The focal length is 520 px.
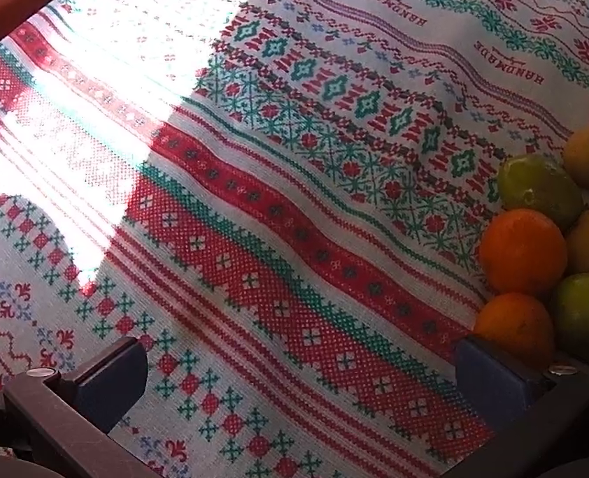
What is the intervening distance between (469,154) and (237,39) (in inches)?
4.82

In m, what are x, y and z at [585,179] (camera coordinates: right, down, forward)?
(0.121, -0.024, 0.192)

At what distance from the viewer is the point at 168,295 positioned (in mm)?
186

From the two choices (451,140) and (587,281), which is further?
(451,140)

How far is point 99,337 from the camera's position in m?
0.180

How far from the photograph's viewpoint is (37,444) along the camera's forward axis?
0.259ft

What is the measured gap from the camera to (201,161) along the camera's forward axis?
8.30 inches

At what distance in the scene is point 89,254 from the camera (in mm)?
196

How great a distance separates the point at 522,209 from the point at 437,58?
96 millimetres

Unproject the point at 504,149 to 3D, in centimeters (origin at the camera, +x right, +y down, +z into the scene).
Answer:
(9.0, -3.8, 20.9)

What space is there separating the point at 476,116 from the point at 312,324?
4.73 inches

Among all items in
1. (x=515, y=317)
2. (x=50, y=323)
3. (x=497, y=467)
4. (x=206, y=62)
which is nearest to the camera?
(x=497, y=467)

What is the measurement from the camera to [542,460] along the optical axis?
7.1 centimetres

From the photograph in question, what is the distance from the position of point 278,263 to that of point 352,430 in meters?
0.064

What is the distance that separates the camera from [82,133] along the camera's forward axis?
222 millimetres

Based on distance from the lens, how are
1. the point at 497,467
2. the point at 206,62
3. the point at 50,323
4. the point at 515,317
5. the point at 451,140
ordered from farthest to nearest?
the point at 206,62 → the point at 451,140 → the point at 50,323 → the point at 515,317 → the point at 497,467

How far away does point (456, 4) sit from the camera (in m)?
0.252

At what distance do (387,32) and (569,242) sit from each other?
5.33 inches

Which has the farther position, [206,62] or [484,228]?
[206,62]

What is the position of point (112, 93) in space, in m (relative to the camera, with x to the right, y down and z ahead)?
(-0.087, -0.068, 0.230)

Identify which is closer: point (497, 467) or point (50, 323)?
point (497, 467)

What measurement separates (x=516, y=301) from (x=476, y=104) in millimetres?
107

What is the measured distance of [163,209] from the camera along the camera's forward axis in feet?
0.661
